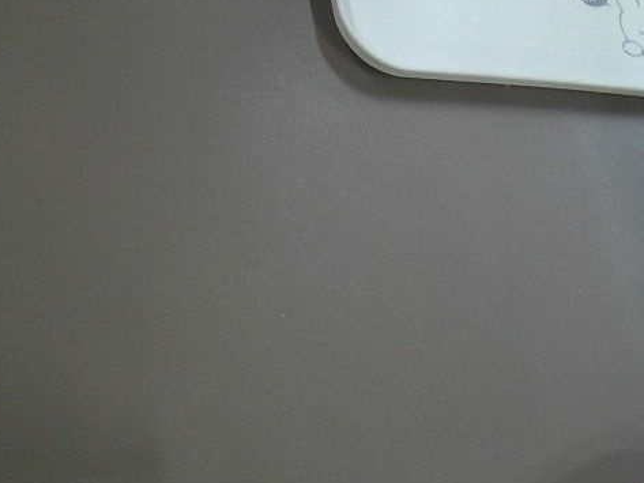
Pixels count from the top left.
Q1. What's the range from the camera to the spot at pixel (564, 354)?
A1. 325 millimeters

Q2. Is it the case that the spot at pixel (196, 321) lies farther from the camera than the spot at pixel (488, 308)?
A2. no

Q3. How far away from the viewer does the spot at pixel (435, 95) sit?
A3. 349 millimeters

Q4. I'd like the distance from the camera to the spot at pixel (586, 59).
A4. 406 millimeters

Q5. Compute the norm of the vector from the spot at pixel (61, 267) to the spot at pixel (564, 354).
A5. 244 millimeters

